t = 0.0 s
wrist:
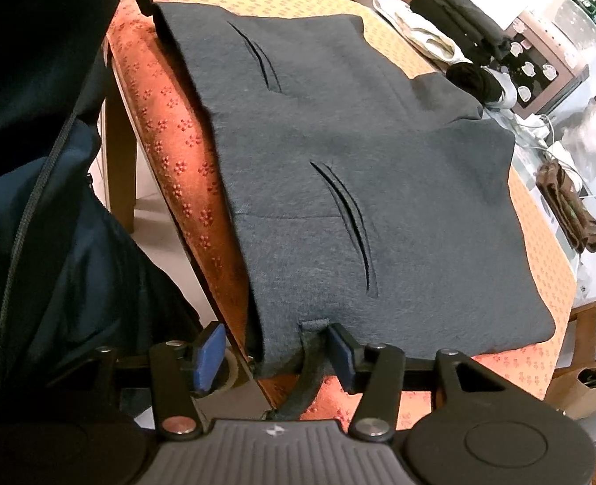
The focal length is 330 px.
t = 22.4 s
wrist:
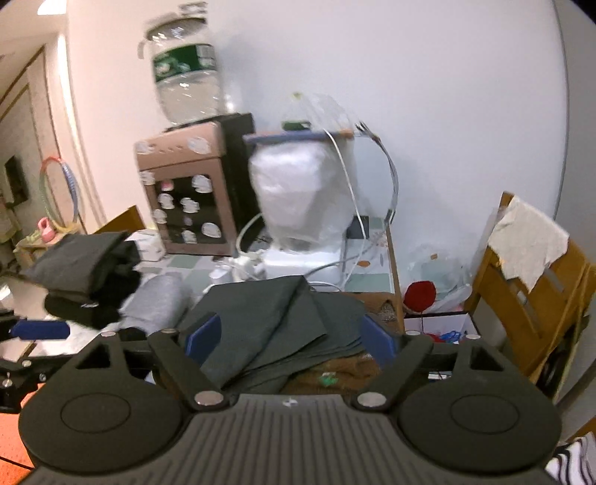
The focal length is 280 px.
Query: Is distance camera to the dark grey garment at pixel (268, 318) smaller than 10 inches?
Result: No
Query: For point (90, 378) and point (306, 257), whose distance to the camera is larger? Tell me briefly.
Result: Of point (90, 378) and point (306, 257), the one sitting further away is point (306, 257).
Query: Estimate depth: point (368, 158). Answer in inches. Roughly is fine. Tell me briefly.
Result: Point (368, 158) is at a depth of 29 inches.
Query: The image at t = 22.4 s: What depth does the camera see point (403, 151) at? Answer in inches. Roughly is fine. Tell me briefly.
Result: The distance between the lens and point (403, 151) is 28 inches.
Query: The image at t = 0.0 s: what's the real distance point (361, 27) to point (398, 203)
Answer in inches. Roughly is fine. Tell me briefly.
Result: The vector from point (361, 27) to point (398, 203) has a length of 14 inches.
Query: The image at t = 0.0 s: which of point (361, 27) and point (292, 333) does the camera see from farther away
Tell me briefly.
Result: Looking at point (361, 27) and point (292, 333), the one further back is point (361, 27).
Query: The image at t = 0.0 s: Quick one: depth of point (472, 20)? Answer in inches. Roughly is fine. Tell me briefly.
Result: Looking through the camera, point (472, 20) is about 22 inches away.
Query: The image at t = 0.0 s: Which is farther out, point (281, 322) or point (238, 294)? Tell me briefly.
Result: Depth comparison of point (281, 322) and point (238, 294): the farther is point (238, 294).
